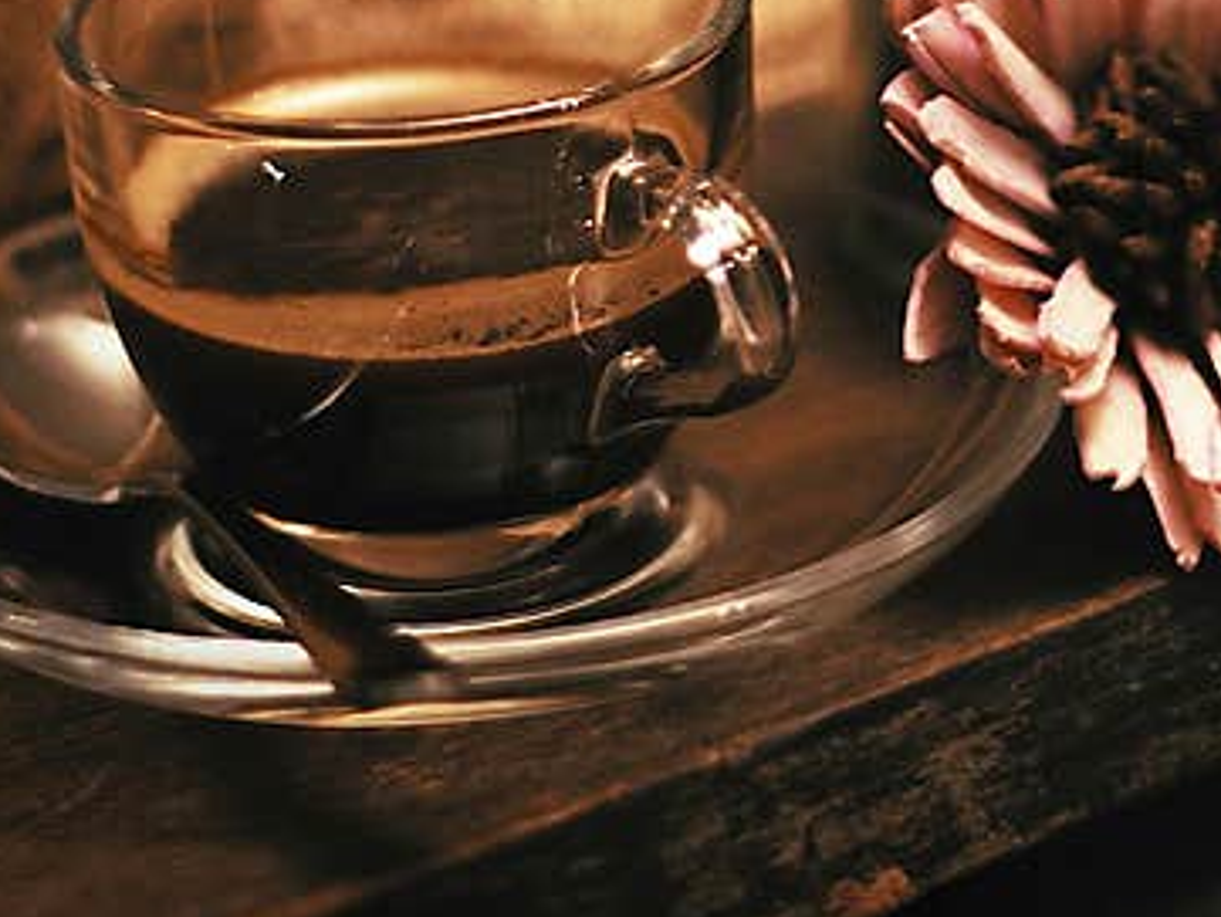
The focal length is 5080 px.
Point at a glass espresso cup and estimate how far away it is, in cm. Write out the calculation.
Pixel: (424, 211)
Edge pixels: (72, 1), (762, 394)
Size in pixels = sqrt((762 - 72)^2 + (394 - 1)^2) = 794 px
Real size: about 7.2 cm
Depth = focal length * real size / size in pixels = 5080 * 7.2 / 794 = 46.1 cm
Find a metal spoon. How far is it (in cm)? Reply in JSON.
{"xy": [126, 448], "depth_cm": 49.0}
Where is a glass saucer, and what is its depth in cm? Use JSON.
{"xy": [563, 641], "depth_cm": 45.0}
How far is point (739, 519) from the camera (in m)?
0.487
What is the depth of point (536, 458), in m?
0.463
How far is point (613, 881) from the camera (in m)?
0.450
